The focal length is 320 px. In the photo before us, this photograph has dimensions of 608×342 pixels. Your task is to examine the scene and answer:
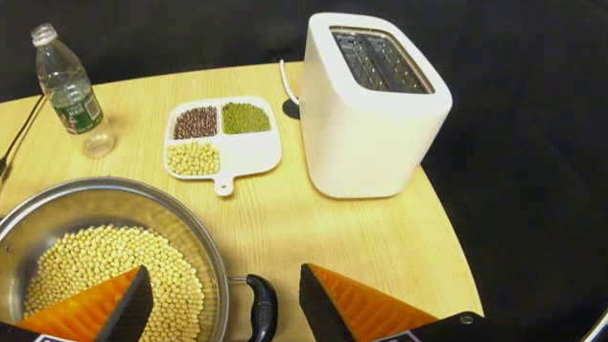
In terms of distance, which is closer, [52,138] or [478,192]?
[52,138]

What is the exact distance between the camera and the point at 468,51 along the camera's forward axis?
26.32 inches

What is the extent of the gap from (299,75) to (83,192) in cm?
43.9

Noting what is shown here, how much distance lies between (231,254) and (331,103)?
19.4 cm

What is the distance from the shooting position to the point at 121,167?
363mm

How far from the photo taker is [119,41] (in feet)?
1.590

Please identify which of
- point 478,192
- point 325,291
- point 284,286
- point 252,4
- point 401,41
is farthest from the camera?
point 478,192

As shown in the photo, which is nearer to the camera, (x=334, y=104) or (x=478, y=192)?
(x=334, y=104)

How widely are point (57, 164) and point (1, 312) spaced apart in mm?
276

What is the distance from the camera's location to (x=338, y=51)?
0.984 ft

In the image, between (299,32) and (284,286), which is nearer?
(284,286)

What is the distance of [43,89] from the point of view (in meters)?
0.244

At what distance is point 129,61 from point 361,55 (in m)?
0.493

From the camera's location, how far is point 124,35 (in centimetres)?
47.8

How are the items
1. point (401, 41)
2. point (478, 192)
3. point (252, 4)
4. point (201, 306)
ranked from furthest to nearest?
point (478, 192) > point (252, 4) > point (401, 41) > point (201, 306)

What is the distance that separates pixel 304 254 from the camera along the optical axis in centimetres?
31.1

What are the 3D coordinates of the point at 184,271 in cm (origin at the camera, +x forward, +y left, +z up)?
(26.6, 10.8, -11.3)

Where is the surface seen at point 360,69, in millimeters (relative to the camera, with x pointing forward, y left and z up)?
(293, -61, 113)

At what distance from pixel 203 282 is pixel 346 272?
0.463 ft

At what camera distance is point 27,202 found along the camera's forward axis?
0.217 meters

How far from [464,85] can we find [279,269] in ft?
2.397

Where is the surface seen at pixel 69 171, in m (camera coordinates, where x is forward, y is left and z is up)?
(0.342, 0.326, -0.010)

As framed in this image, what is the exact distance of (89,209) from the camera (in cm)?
26.5
